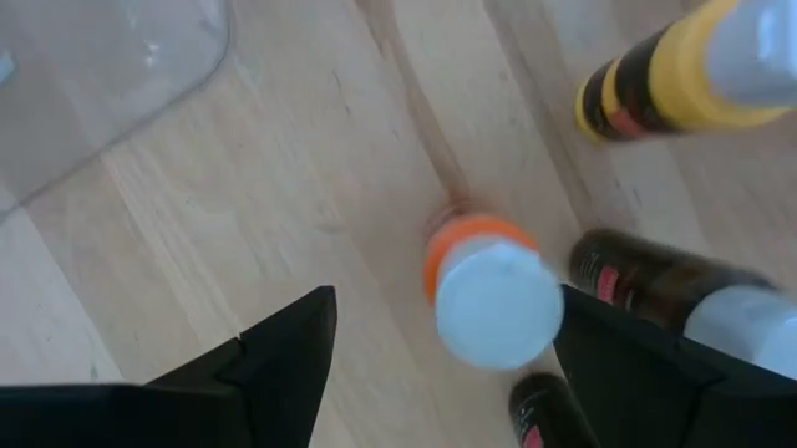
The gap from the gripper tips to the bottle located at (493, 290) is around 0.03 meters.
